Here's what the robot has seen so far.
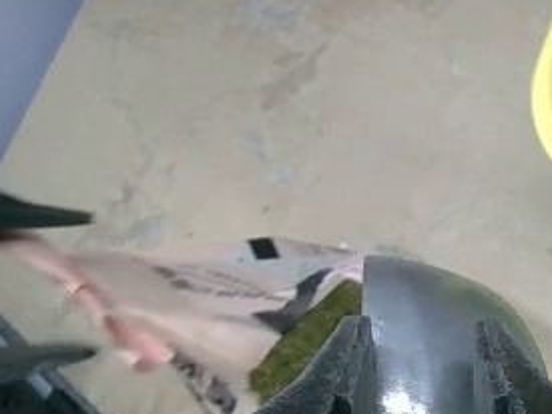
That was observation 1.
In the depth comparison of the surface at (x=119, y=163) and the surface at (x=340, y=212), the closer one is the surface at (x=340, y=212).
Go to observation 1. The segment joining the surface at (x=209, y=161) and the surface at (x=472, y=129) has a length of 9.4 inches.
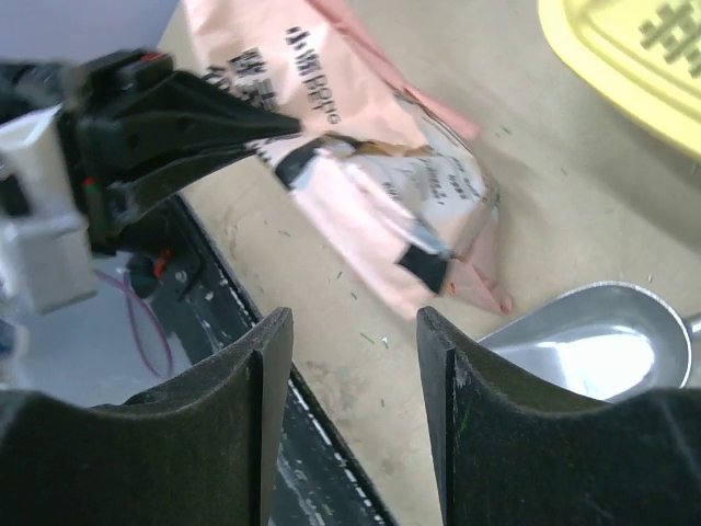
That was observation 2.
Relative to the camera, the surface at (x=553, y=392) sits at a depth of 3.0 inches.
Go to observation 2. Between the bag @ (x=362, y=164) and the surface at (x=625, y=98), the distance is 5.6 inches.
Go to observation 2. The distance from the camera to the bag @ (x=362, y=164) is 8.0 inches.
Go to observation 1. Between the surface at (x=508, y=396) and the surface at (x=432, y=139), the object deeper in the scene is the surface at (x=432, y=139).
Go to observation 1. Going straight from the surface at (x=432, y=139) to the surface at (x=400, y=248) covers 3.2 inches.
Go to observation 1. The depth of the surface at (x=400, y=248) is 21.7 inches.
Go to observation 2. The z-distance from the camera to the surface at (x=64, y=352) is 28.4 inches.
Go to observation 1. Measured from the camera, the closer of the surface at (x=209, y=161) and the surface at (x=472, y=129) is the surface at (x=472, y=129).
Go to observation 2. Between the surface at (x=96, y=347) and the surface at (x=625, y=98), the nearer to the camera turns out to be the surface at (x=625, y=98).
